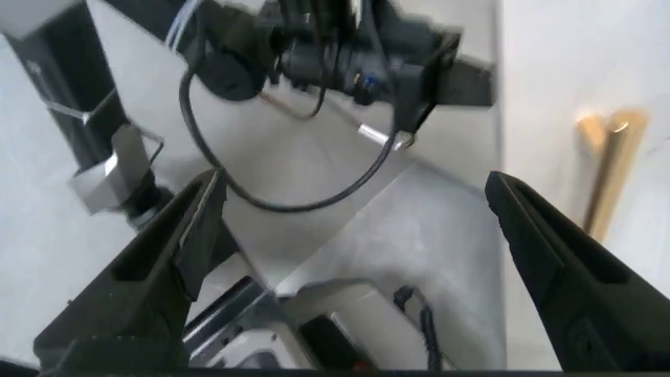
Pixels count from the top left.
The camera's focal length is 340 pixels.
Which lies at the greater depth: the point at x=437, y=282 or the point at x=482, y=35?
the point at x=437, y=282
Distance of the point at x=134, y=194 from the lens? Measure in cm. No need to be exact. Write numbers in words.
forty-seven centimetres
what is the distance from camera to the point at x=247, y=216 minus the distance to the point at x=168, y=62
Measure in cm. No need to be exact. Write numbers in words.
twenty-four centimetres
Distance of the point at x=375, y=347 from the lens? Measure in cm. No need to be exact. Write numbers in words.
sixty centimetres
